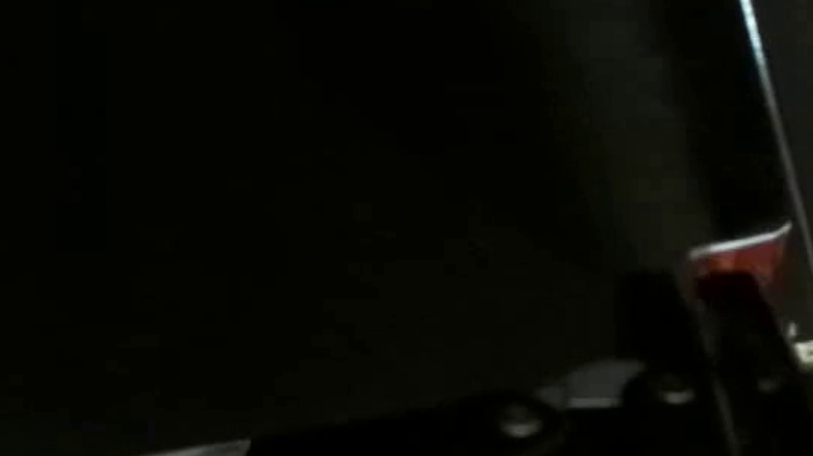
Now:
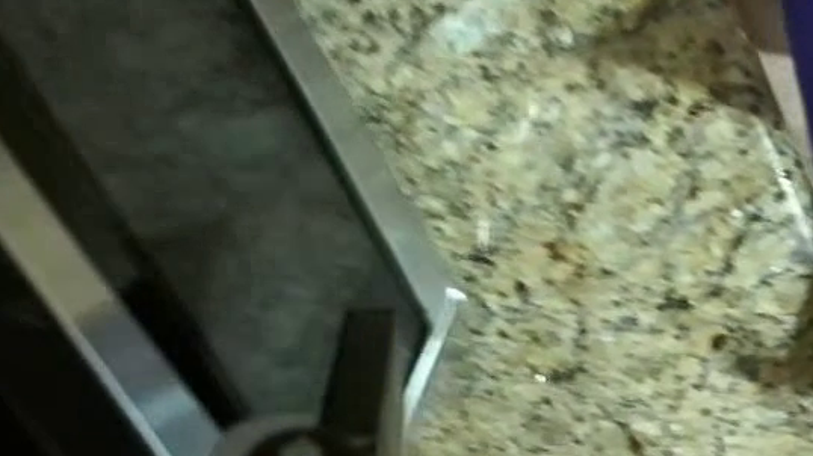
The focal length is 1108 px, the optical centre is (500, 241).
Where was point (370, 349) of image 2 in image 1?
on the gripper
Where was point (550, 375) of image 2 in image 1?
out of view
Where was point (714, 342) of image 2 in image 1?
out of view
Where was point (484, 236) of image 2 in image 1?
out of view
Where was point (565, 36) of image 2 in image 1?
out of view
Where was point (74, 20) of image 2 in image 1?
out of view
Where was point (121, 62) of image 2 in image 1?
out of view
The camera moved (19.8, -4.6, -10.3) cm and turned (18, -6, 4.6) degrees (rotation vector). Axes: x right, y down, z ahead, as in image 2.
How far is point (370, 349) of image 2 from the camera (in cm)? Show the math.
In image 1: it moves with the camera, so can't triangulate
Estimated depth: about 14.3 cm
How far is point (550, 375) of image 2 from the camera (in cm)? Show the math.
In image 1: out of view, so can't triangulate
Estimated depth: about 62.3 cm
